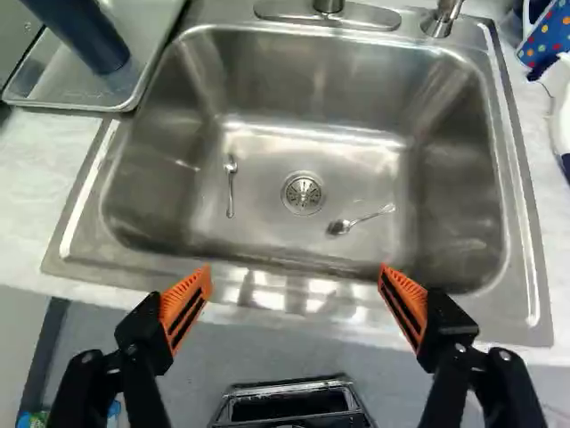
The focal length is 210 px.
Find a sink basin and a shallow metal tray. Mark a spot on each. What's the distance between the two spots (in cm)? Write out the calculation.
Sink basin: pixel (275, 191), depth ≈ 51.7 cm
Shallow metal tray: pixel (134, 86), depth ≈ 32.8 cm
Gap in the image plane ≈ 24.7 cm
Depth gap = 51.7 - 32.8 = 18.9 cm
Distance = √(gap in the image plane² + depth gap²) = √(24.7² + 18.9²) = 31.1 cm
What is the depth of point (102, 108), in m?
0.313
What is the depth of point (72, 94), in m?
0.331
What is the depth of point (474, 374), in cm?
10.1
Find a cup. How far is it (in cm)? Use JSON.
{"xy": [87, 37], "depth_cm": 28.7}
